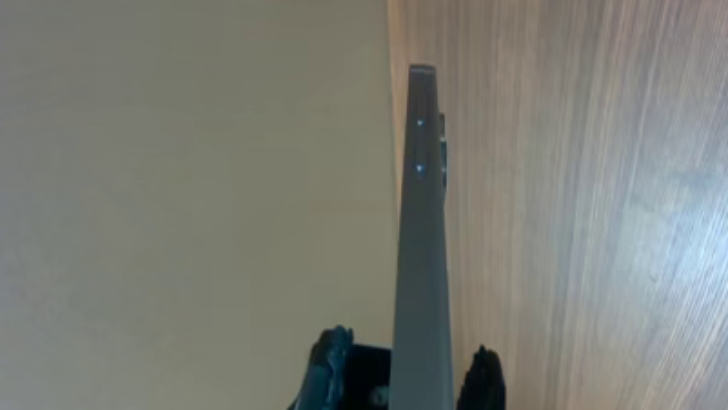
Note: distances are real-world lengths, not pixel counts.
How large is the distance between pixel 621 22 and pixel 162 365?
0.518m

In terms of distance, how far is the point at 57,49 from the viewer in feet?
1.413

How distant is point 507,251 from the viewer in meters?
0.592

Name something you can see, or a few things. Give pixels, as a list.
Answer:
- phone (420, 267)

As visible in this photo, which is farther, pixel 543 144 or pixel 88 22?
pixel 543 144

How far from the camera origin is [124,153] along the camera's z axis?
0.490 meters

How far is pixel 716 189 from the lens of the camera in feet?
1.249

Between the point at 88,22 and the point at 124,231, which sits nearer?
the point at 88,22

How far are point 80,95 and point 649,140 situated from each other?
1.352ft

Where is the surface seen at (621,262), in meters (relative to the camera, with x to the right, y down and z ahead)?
(0.216, 0.048, 0.473)

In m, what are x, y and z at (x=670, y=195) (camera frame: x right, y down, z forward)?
(0.224, -0.008, 0.412)

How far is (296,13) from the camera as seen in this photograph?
531 millimetres

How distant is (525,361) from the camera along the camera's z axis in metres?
0.643

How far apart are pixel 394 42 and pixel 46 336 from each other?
0.414 meters

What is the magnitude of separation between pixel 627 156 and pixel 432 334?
0.392 m

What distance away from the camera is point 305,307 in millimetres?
700

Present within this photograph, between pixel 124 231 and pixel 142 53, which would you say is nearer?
pixel 142 53

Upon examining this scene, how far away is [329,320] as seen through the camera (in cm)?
73.7
